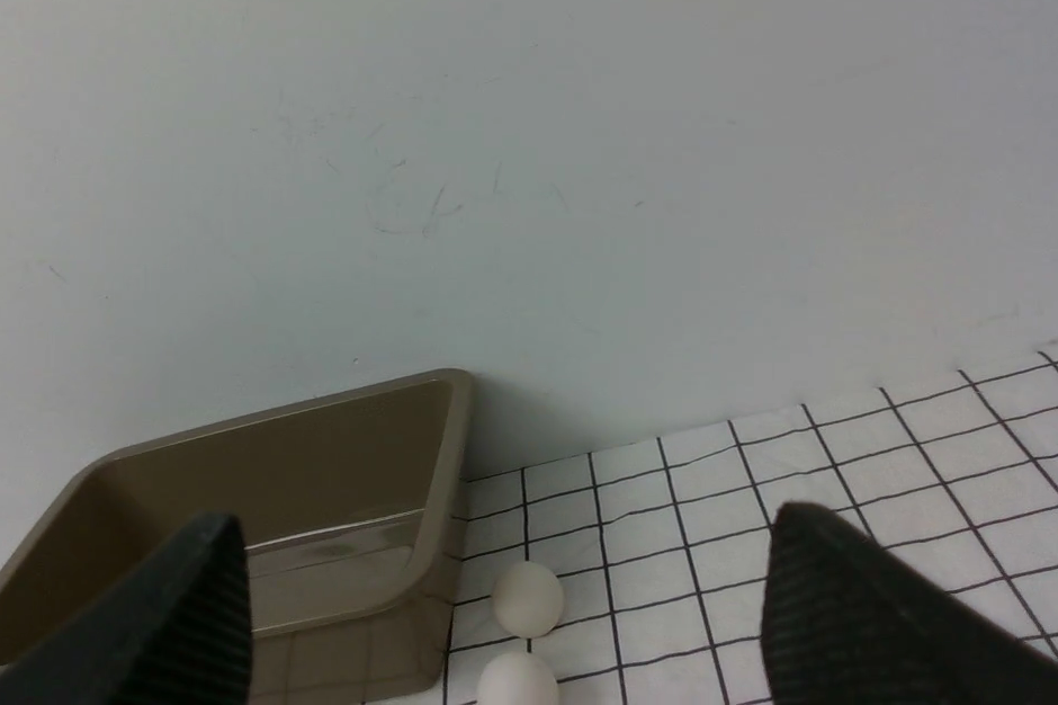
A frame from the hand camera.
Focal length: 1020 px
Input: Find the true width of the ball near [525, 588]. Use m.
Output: roughly 0.038 metres
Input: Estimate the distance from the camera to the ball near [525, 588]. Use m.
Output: roughly 0.553 metres
